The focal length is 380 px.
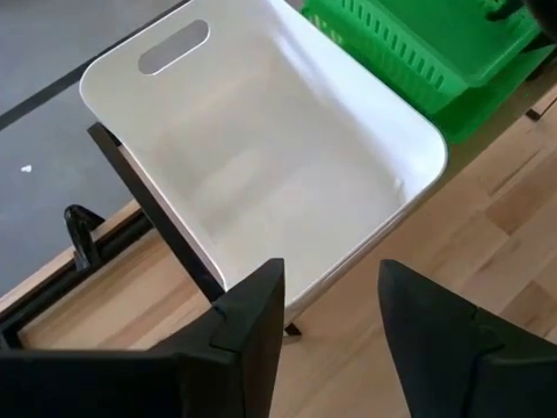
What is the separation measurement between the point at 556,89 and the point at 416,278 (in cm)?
52.8

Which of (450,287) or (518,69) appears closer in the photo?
(518,69)

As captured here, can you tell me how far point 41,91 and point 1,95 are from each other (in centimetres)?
17.5

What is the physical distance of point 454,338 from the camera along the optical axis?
0.06 m

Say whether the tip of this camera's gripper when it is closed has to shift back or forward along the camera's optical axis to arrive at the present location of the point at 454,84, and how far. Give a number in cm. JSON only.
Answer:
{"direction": "forward", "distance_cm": 10.7}

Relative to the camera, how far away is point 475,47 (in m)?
0.28

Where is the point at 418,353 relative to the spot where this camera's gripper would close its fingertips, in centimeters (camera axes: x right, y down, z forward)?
(1.2, 1.1, -3.1)

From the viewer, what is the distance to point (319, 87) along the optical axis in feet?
0.92

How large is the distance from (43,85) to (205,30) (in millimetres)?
1824

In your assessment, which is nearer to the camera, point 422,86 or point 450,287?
point 422,86

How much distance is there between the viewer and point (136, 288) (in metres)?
0.43

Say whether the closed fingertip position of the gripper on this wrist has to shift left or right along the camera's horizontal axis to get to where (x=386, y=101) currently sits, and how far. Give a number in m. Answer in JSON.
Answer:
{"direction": "right", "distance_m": 0.047}

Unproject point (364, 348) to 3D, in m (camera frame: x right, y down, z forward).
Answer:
(0.088, 0.141, 0.373)

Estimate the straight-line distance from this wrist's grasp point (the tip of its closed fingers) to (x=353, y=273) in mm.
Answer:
306

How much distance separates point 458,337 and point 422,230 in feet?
1.23

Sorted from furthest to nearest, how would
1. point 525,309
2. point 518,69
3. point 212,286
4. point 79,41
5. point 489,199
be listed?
1. point 79,41
2. point 489,199
3. point 525,309
4. point 518,69
5. point 212,286

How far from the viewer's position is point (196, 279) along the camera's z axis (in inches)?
9.33

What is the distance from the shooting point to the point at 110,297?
0.43m

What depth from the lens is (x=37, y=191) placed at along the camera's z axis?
1.58m

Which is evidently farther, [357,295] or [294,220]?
[357,295]

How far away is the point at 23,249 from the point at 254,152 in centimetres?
153.9

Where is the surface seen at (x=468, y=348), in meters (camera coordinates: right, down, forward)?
(0.031, 0.023, 0.059)

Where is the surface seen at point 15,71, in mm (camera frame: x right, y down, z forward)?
(-1205, -632, 1804)

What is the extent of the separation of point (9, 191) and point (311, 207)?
68.03 inches

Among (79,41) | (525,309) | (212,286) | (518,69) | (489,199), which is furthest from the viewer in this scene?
(79,41)

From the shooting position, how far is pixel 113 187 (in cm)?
154.9

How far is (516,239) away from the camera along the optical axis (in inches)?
15.59
